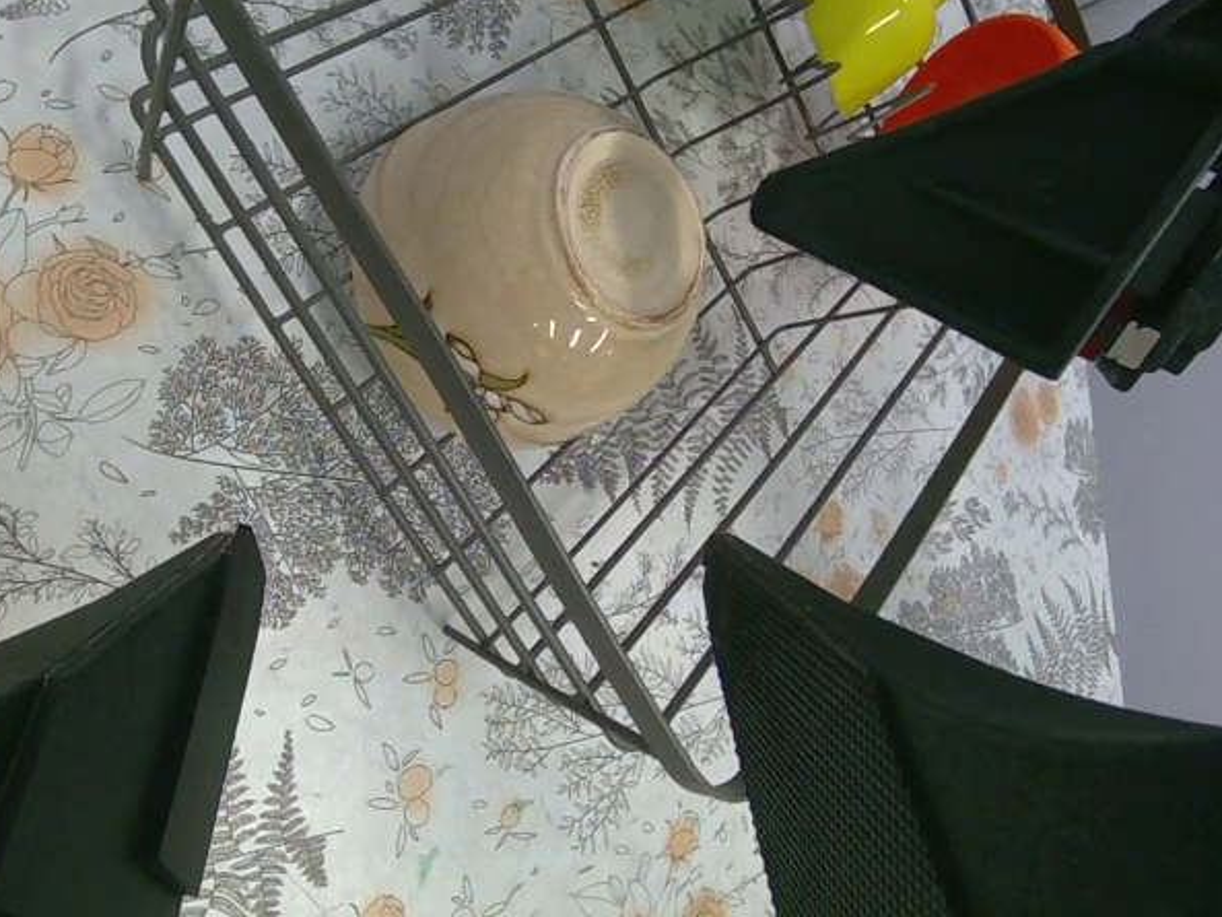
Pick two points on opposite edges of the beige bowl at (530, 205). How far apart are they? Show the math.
Real size ≈ 9.8 cm
Edges: (472, 104), (644, 394)
Size in pixels = sqrt((644 - 472)^2 + (394 - 104)^2) = 337 px
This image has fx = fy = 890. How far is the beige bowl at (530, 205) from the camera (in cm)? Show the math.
Depth = focal length * real size / size in pixels = 890 * 9.8 / 337 = 25.9 cm
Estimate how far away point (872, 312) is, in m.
0.446
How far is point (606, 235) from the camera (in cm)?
24.9
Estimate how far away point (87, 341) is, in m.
0.248
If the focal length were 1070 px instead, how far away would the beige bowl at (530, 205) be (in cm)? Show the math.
Depth = focal length * real size / size in pixels = 1070 * 9.8 / 337 = 31.1 cm
